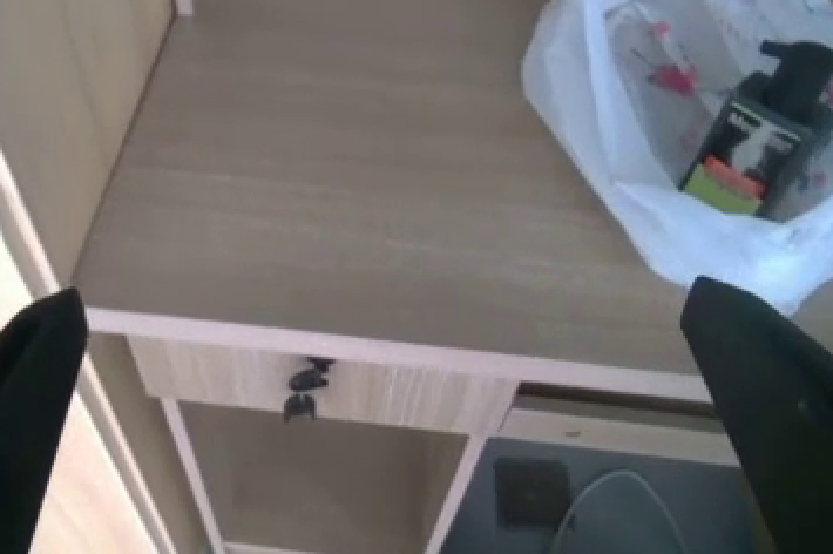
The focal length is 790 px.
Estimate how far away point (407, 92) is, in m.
0.618
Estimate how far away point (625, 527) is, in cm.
111.0
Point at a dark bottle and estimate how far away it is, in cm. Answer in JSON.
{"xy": [775, 120], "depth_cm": 47.0}
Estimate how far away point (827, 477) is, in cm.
9.4
